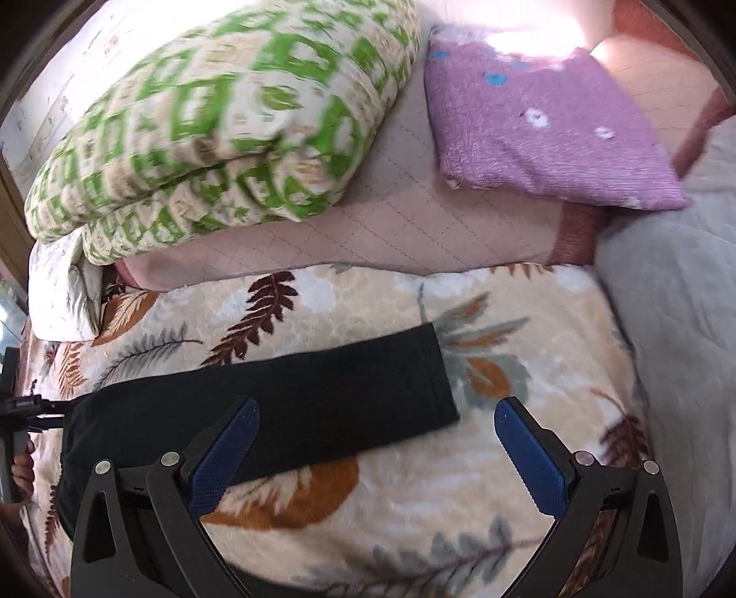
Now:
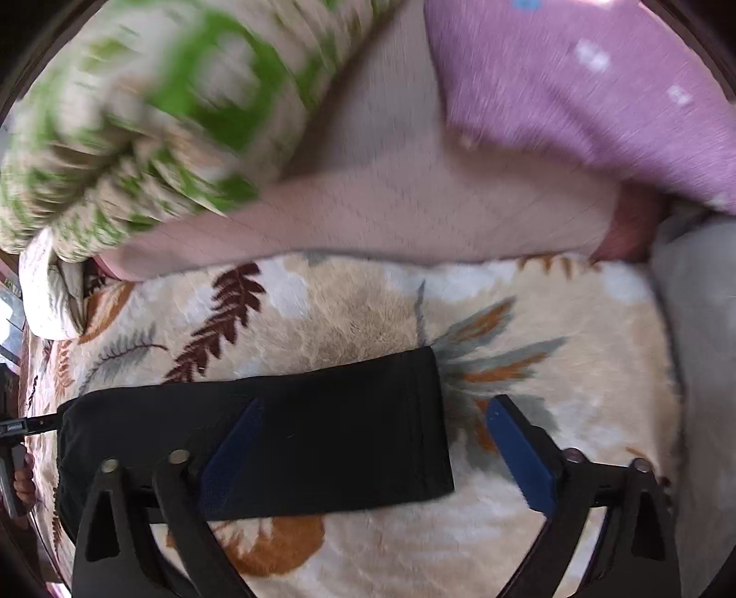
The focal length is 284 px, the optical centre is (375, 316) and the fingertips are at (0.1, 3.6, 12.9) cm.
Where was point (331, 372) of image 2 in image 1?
[357, 346]
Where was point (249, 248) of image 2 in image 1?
[282, 261]
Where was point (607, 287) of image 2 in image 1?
[560, 282]
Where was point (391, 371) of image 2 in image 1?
[403, 342]
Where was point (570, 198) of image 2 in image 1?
[524, 220]
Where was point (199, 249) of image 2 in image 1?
[237, 260]
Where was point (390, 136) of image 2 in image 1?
[401, 180]
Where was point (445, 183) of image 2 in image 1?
[437, 213]
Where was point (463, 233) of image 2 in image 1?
[449, 248]
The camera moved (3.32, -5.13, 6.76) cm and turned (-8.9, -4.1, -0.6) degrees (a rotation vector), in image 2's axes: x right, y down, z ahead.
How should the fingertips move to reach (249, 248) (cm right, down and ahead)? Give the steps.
Same point in image 1: (282, 261)
Lens distortion: too large to triangulate
Estimated depth ≈ 23.6 cm
Right of the camera ≈ -11.6 cm
Down from the camera ≈ -6.3 cm
Offset = (right, down, depth) − fingertips = (-11.6, -6.3, 23.6) − (0.1, 3.6, 12.9) = (-11.7, -9.9, 10.7) cm
Would the fingertips close on that exact spot? no
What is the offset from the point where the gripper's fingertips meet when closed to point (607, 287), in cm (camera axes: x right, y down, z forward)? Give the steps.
Same point in image 1: (560, 282)
Lens distortion: large, but it mostly cancels out here
Corrected for the turn = (560, 282) rotated by (8.9, 4.1, 0.6) degrees = (598, 235)
Disparity in y = 235 − 287 = -52 px
Pixels from centre = 235 − 316 = -81 px
Depth = (focal length × move down − pixels from centre × move ahead) / disparity = (284 × (-5.13) − (-81) × 6.76) / (-52) = (-1456.92 − (-547.56)) / (-52) = -909.36 / (-52) = 17.5 cm
Right of the camera ≈ 19.2 cm
Down from the camera ≈ -2.4 cm
Offset = (right, down, depth) − fingertips = (19.2, -2.4, 17.5) − (0.1, 3.6, 12.9) = (19.1, -6.0, 4.6) cm
Would the fingertips close on that exact spot? no
